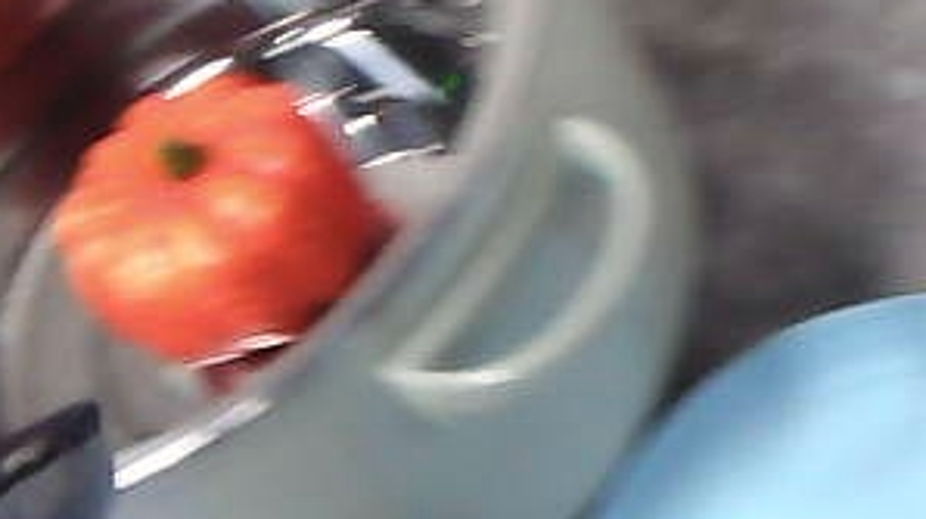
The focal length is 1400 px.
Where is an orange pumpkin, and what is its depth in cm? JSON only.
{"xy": [212, 222], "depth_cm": 35.6}
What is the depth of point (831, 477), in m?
0.37
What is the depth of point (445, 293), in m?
0.29
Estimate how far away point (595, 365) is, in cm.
33.0
